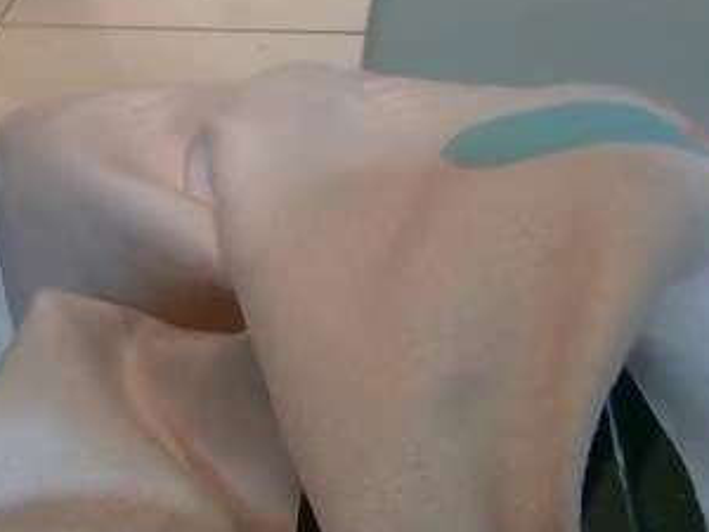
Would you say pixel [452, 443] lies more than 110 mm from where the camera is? no
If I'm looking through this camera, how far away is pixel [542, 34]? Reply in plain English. Along the camera's viewing axis, pixel [542, 34] is 470 mm out.
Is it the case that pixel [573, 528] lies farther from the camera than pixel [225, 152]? no
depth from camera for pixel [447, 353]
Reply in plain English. The estimated depth of pixel [447, 353] from the camera is 69 mm.
